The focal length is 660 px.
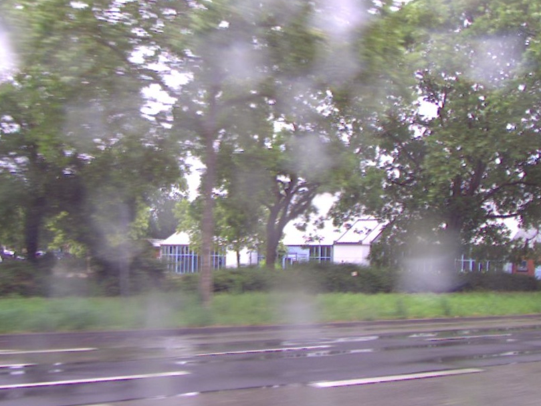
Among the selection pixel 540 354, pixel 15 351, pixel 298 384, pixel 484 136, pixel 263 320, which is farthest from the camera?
pixel 484 136

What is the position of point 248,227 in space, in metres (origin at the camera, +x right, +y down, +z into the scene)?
(-1.49, 1.51, 42.60)

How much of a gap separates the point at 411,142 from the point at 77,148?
27.9 meters

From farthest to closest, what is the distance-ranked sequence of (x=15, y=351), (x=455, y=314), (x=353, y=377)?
(x=455, y=314)
(x=15, y=351)
(x=353, y=377)

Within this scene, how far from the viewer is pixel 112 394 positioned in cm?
764

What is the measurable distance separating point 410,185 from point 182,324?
33.3 metres

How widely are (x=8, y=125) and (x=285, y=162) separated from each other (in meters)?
12.6

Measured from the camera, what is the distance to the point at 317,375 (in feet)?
29.9

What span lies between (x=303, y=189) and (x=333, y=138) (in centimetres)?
1632

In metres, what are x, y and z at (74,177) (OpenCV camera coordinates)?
(-7.37, -0.92, 24.36)

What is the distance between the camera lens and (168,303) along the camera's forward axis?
18.8 m

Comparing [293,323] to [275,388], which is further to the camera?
[293,323]

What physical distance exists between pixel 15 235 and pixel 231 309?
16433 mm

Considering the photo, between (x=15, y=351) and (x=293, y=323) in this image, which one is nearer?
(x=15, y=351)

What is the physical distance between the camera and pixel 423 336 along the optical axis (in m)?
14.7

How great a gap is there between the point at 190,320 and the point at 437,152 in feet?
63.0

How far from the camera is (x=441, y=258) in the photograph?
1668 inches

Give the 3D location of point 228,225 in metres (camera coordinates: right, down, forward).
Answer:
(-3.10, 1.53, 47.29)

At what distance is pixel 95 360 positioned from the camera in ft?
47.6

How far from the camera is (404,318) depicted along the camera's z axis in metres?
19.9

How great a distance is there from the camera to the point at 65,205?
23.8 m

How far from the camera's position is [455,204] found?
38.5m

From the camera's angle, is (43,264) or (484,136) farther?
(484,136)
